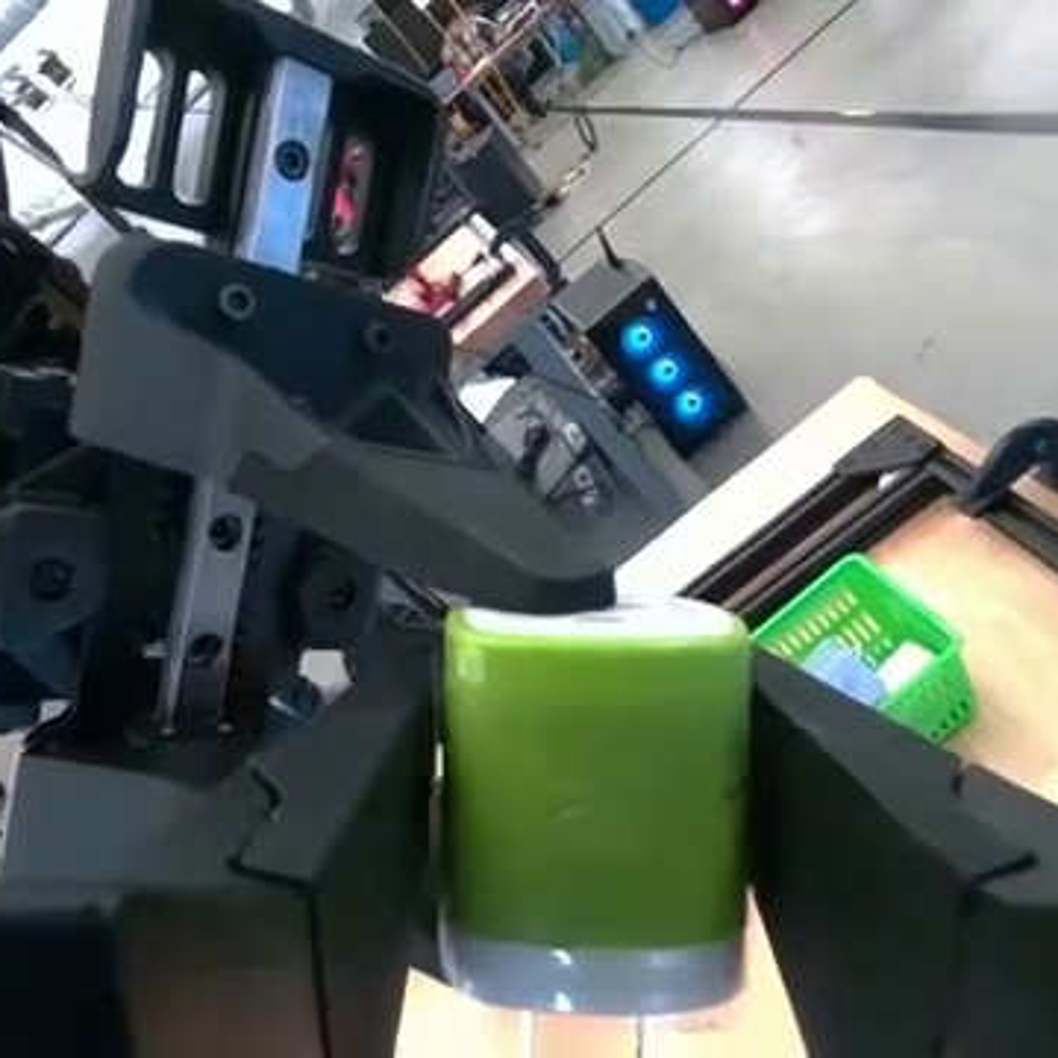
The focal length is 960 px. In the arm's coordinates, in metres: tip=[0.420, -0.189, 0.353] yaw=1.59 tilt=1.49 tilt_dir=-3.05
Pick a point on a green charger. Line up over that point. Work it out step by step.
Green charger: at (595, 915)
Going straight down, the gripper lands at: (587, 685)
Error right in the picture: about -0.005 m
Error up in the picture: about -0.027 m
Picture right, in the arm's axes = (cos(yaw), sin(yaw)) = (cos(1.59), sin(1.59)) = (-0.019, 1.000)
Picture up, in the arm's axes = (-sin(yaw), cos(yaw)) = (-1.000, -0.019)
Move = error right * picture right + error up * picture up = -0.005 * (-0.019, 1.000) + (-0.027) * (-1.000, -0.019) = (0.027, -0.004) m
Goal = tip + move = (0.420, -0.189) + (0.027, -0.004) = (0.447, -0.193) m
Length of the move = sqrt(0.027^2 + (-0.004)^2) = 0.027 m
Lined up before the move (within 0.02 m)? 0.027 >= 0.02, so no
